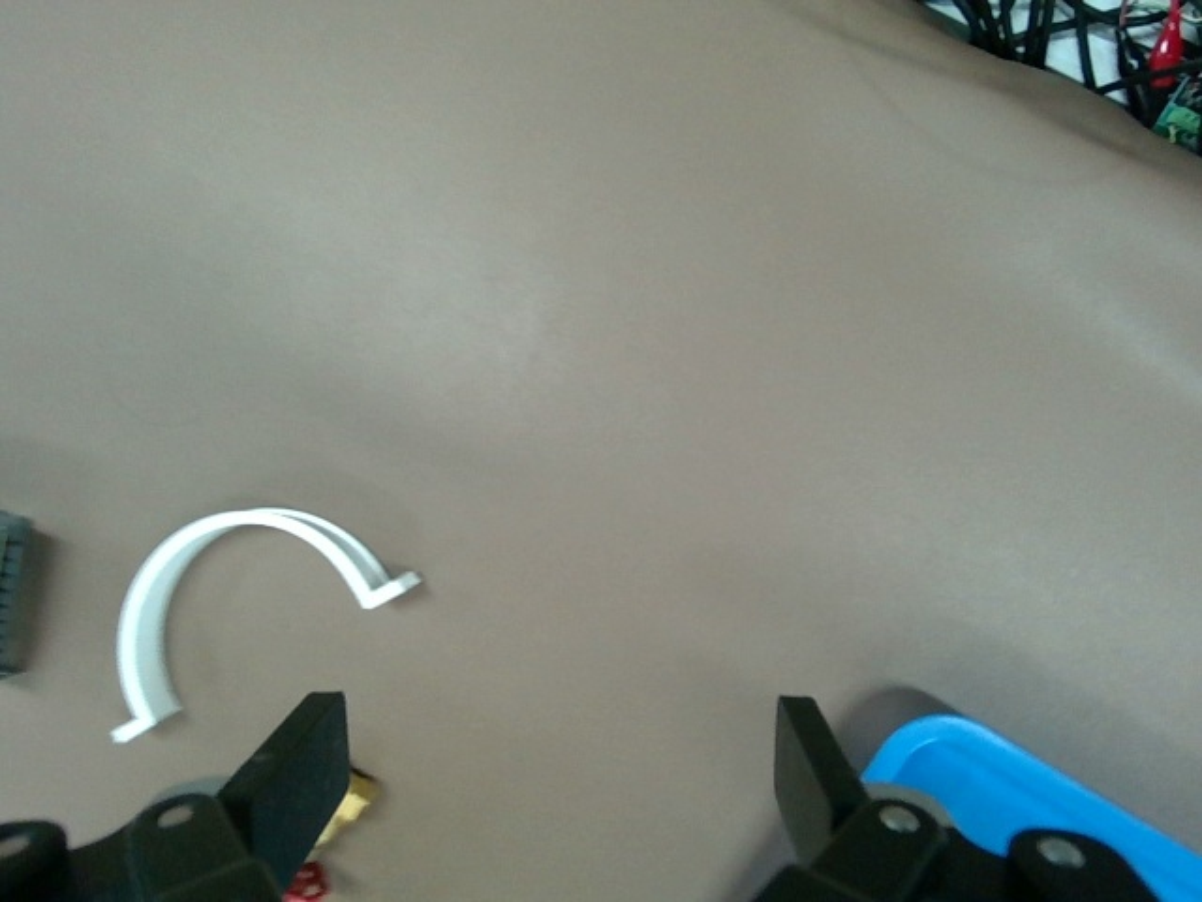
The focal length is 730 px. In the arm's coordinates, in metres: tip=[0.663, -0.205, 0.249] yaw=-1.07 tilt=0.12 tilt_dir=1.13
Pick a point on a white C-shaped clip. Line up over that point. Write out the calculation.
White C-shaped clip: pixel (147, 690)
Spot straight below the gripper: (621, 571)
Gap right in the image ≈ -0.280 m
Gap up in the image ≈ -0.068 m
Image right, in the arm's axes = (cos(yaw), sin(yaw)) = (cos(-1.07), sin(-1.07)) = (0.480, -0.877)
Image up, in the arm's axes = (-sin(yaw), cos(yaw)) = (0.877, 0.480)
Move = gap right * image right + gap up * image up = -0.280 * (0.480, -0.877) + (-0.068) * (0.877, 0.480) = (-0.194, 0.213) m
Target = tip + move = (0.663, -0.205) + (-0.194, 0.213) = (0.469, 0.008) m
Distance to move = sqrt((-0.194)^2 + 0.213^2) = 0.288 m
Lined up before moving (within 0.02 m)? 0.288 >= 0.02, so no
